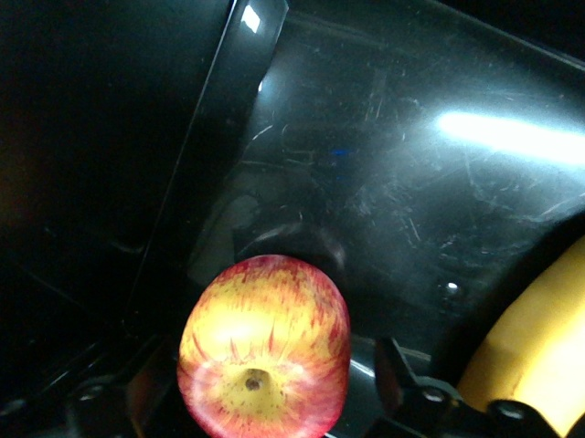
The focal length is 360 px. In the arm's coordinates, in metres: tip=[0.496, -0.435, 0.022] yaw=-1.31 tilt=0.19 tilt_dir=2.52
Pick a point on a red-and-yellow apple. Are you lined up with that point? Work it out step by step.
Red-and-yellow apple: pixel (266, 351)
Spot straight below the gripper: (273, 356)
Error right in the picture ≈ 0.008 m
Error up in the picture ≈ 0.029 m
Picture right, in the arm's axes = (cos(yaw), sin(yaw)) = (cos(-1.31), sin(-1.31)) = (0.258, -0.966)
Picture up, in the arm's axes = (-sin(yaw), cos(yaw)) = (0.966, 0.258)
Move = error right · picture right + error up · picture up = 0.008 · (0.258, -0.966) + 0.029 · (0.966, 0.258) = (0.030, 0.000) m
Target = tip + move = (0.496, -0.435) + (0.030, 0.000) = (0.526, -0.435) m
Length of the move = √(0.030² + 0.000²) = 0.030 m
Lined up (within 0.02 m)? 0.030 ≥ 0.02, so no
